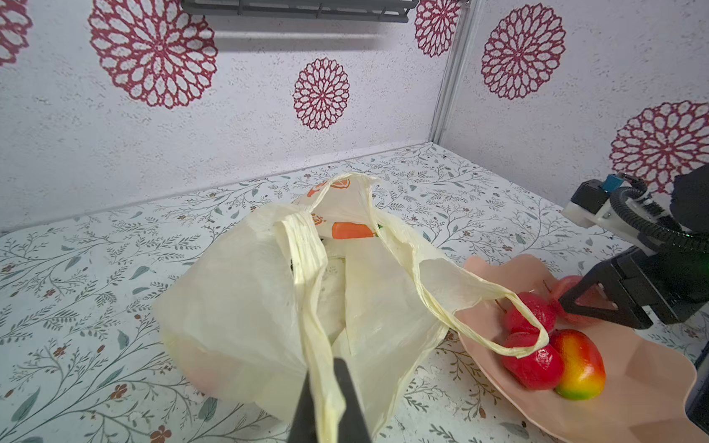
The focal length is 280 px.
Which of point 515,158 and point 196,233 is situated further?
point 515,158

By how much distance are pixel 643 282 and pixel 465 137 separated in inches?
28.84

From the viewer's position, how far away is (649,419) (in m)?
0.325

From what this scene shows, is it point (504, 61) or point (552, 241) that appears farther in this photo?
point (504, 61)

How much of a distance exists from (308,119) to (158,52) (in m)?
0.345

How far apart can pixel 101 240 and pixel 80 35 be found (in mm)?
321

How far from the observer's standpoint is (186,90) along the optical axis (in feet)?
1.763

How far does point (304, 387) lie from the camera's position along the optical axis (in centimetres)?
8.1

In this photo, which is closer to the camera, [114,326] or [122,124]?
[114,326]

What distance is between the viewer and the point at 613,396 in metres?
0.354

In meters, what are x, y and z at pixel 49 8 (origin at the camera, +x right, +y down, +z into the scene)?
(-0.464, -0.306, 0.379)

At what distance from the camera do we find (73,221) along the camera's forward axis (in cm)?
48.8

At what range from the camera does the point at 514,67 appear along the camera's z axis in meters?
0.795

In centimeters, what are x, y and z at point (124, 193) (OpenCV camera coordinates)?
(-49.2, -5.7, 55.9)

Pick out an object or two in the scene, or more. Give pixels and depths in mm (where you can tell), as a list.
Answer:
- bag (232, 291)
- mango (579, 366): 347 mm
- loose handle (491, 310)

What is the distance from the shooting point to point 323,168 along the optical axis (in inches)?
29.23

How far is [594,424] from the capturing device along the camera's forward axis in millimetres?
328

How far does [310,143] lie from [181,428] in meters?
0.635
